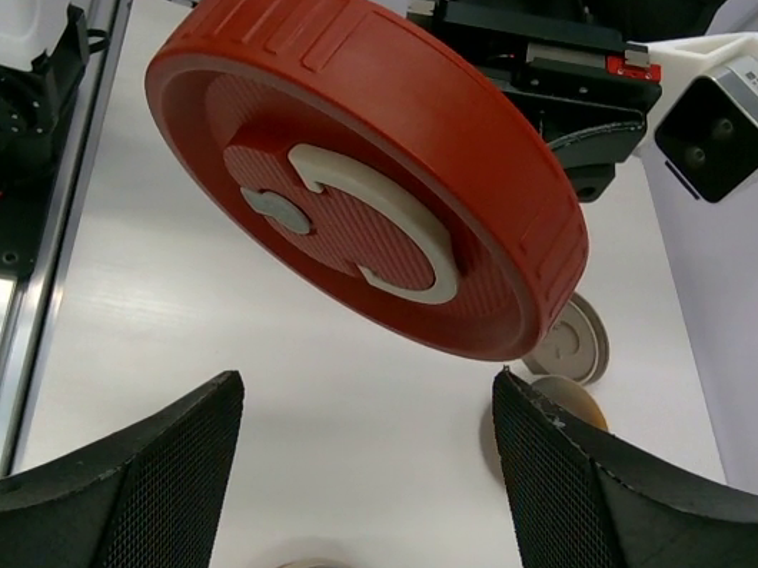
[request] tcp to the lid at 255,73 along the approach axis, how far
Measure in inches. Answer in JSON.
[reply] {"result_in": 0.6}
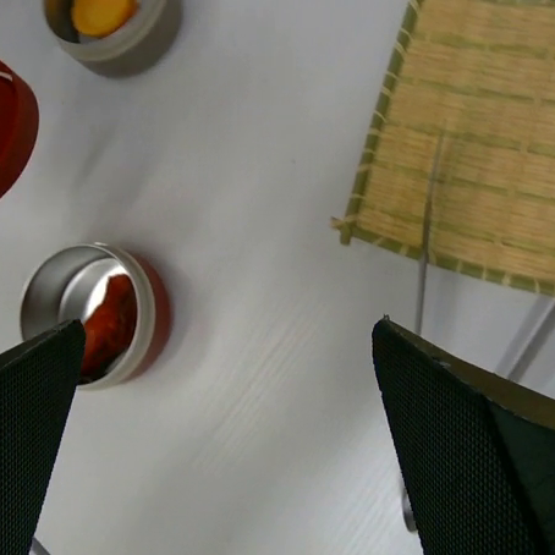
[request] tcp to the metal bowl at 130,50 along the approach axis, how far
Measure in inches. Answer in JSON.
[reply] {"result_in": 12.5}
